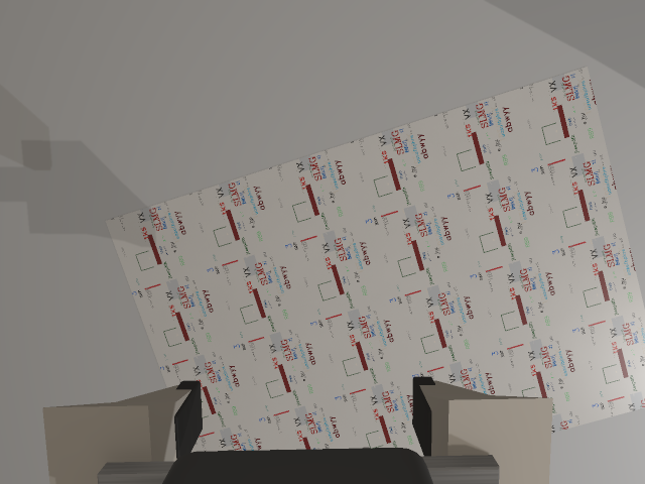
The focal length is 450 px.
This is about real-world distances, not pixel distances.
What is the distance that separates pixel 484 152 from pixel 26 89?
272mm

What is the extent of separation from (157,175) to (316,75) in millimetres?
112

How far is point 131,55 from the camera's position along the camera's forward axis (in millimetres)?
265

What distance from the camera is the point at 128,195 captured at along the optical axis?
0.28 metres

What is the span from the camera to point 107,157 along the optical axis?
27.3 centimetres

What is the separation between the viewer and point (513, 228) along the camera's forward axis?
0.27 meters

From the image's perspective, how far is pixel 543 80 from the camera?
0.26 meters

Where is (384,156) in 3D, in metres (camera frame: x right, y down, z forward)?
(0.037, -0.050, 0.266)

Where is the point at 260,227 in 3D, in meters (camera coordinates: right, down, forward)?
(-0.037, -0.009, 0.274)

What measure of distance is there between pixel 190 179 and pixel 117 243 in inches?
2.39

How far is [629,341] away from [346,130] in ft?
0.70

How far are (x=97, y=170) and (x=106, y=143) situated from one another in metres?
0.02

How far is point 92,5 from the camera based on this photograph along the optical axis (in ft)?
0.86

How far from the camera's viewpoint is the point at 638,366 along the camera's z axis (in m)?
0.28

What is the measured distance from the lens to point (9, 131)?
0.27m

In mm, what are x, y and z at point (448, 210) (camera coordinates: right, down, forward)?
(76, -19, 268)

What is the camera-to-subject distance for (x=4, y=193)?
278mm

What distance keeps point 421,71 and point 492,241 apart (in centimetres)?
10.8
